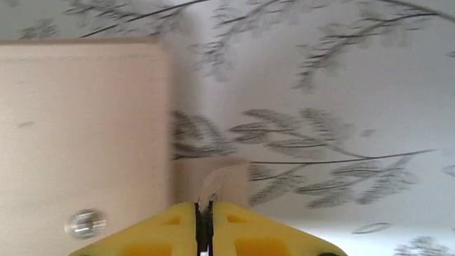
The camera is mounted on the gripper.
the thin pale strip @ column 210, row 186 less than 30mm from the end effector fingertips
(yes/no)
Yes.

